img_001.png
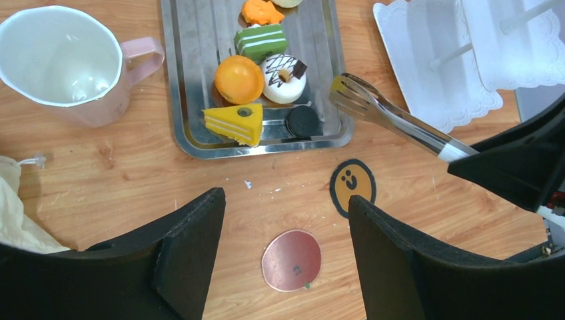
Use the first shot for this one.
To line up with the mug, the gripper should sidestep left.
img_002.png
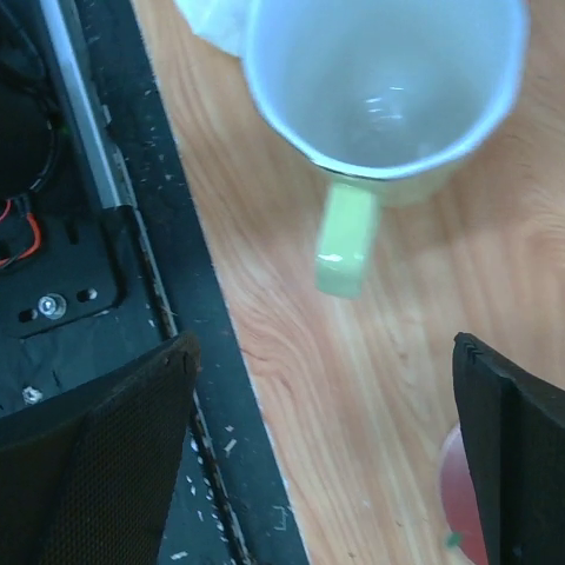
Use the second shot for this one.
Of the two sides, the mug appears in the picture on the right.
